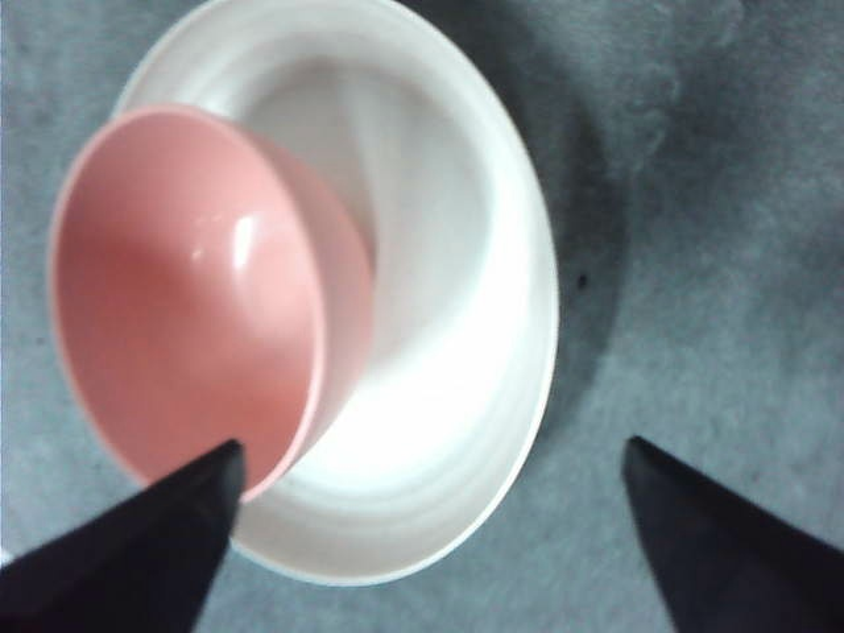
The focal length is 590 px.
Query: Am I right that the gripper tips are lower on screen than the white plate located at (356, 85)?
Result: Yes.
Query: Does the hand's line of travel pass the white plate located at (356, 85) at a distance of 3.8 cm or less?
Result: no
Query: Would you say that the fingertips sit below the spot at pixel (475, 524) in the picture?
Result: No.
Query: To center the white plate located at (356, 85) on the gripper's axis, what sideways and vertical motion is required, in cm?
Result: To line the gripper up with the white plate located at (356, 85) in its own frame, it should move 2.7 cm left and 7.2 cm up.
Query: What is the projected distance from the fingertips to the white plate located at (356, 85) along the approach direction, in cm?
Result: The white plate located at (356, 85) is 11.6 cm ahead.
